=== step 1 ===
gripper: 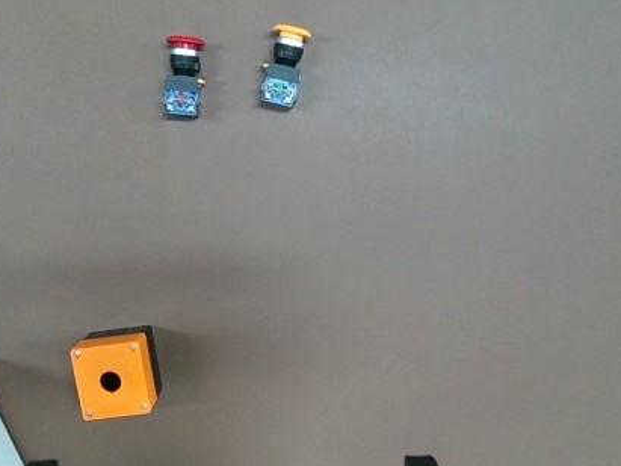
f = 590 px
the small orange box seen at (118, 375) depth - 0.578 meters
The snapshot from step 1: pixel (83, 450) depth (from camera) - 0.654 meters
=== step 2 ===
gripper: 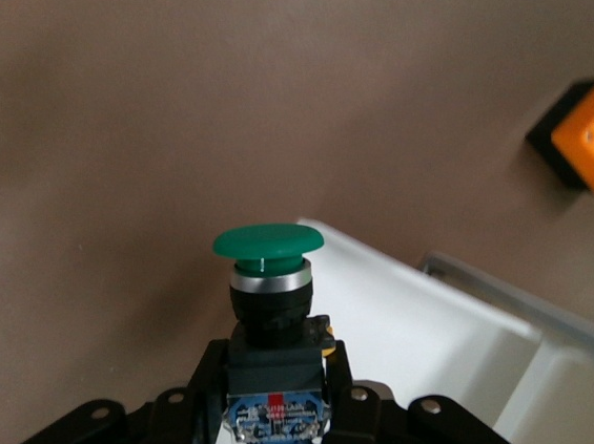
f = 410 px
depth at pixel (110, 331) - 0.337 meters
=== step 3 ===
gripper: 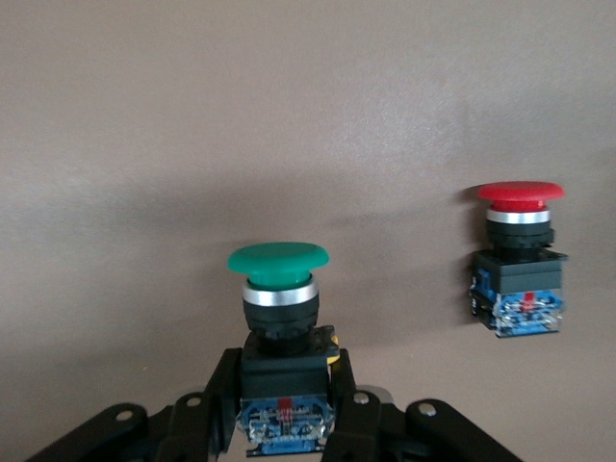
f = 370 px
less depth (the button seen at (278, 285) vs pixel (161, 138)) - the button seen at (278, 285)
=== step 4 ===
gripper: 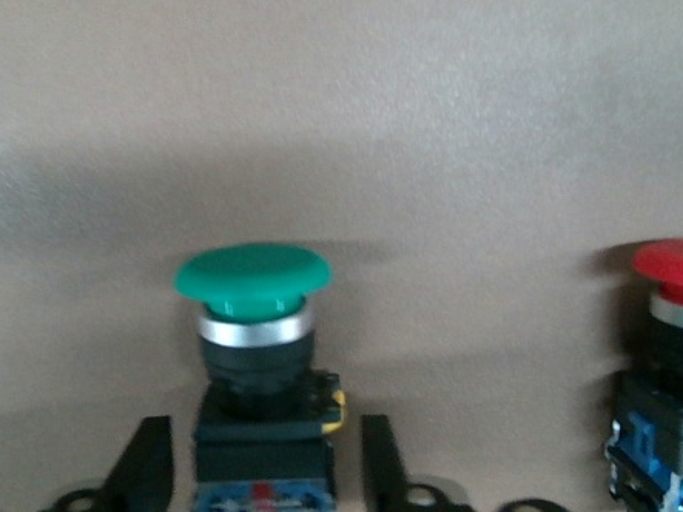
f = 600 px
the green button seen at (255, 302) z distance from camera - 0.136 meters
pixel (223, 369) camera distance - 0.138 meters
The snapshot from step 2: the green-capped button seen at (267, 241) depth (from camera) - 0.141 meters
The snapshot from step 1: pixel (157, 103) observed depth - 0.610 meters
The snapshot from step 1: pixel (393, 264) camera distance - 0.646 meters
